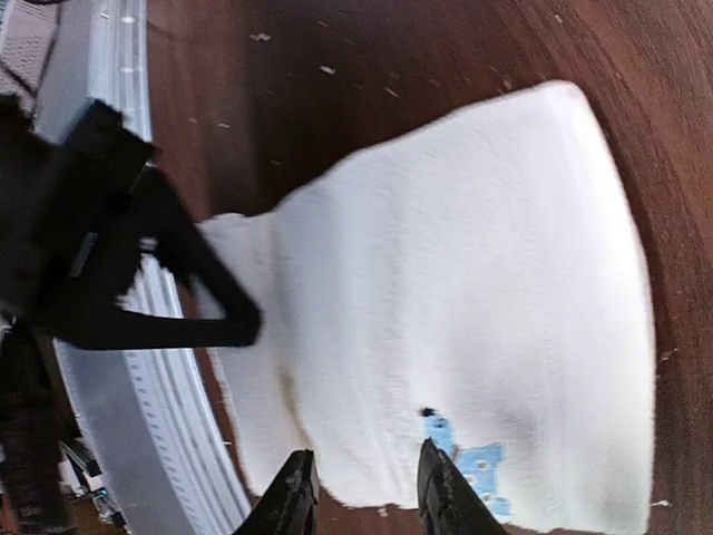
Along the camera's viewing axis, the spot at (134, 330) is 10.9 cm out.
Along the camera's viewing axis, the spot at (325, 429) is 15.5 cm out.
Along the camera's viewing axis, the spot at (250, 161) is 17.5 cm out.
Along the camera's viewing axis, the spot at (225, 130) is 18.3 cm out.
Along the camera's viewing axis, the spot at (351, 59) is 13.8 cm out.
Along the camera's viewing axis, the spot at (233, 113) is 17.9 cm out.
